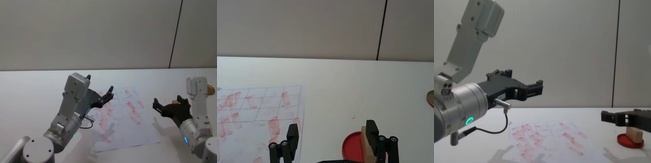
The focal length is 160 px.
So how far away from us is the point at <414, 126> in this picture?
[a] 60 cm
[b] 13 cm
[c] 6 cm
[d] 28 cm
[d] 28 cm
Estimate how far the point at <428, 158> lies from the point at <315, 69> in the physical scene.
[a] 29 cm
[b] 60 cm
[a] 29 cm
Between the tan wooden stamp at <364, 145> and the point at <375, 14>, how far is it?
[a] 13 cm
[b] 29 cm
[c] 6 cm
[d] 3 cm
[b] 29 cm
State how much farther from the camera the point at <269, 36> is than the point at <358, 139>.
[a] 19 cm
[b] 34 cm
[a] 19 cm
